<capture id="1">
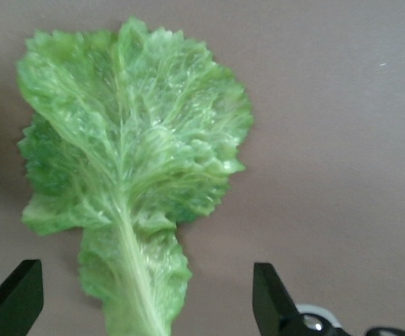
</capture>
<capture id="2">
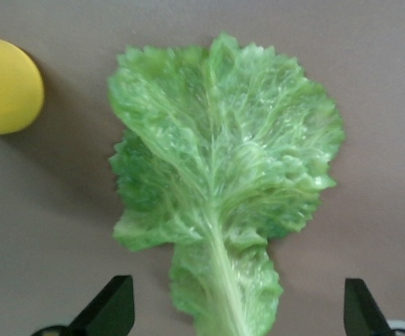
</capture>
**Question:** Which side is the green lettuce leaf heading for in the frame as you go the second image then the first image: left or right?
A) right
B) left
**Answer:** B)

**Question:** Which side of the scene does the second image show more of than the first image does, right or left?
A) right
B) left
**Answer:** B)

